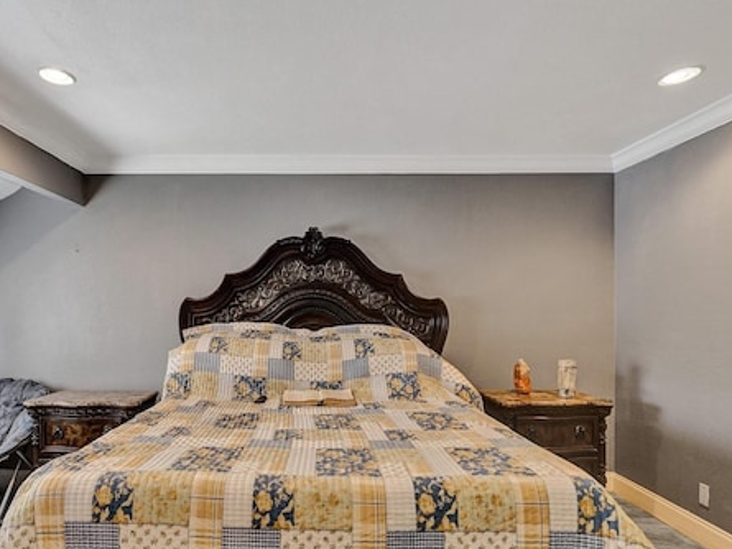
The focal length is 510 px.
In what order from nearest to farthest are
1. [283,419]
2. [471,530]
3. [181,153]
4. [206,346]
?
[471,530]
[283,419]
[206,346]
[181,153]

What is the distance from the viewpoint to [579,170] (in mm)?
3704

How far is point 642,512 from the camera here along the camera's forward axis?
3298mm

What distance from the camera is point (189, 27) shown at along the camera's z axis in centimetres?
186

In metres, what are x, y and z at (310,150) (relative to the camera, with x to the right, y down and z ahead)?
(-0.37, -0.78, 3.32)

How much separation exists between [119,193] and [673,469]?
12.7ft

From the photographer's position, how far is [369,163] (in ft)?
11.4

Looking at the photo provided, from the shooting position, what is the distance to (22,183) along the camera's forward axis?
8.72ft

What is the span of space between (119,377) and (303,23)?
2571 mm

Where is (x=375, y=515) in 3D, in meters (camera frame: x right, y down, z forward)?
(0.02, 0.65, 1.33)

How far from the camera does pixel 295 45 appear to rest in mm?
2031

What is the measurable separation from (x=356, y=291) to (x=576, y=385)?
1643mm

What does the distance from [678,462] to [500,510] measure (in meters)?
2.27

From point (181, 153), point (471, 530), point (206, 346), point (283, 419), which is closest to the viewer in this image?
point (471, 530)

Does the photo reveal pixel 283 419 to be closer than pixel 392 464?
No

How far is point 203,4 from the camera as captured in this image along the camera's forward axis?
1744 millimetres

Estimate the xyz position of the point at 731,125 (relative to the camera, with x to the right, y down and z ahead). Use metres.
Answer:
(1.82, -0.73, 2.91)

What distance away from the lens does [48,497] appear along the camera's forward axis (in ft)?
4.16

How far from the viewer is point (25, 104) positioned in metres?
2.42

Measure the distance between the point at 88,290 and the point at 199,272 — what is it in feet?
2.60

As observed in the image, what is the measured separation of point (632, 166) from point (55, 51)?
338cm

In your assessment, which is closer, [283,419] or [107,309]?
[283,419]

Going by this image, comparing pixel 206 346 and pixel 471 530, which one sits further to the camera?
pixel 206 346
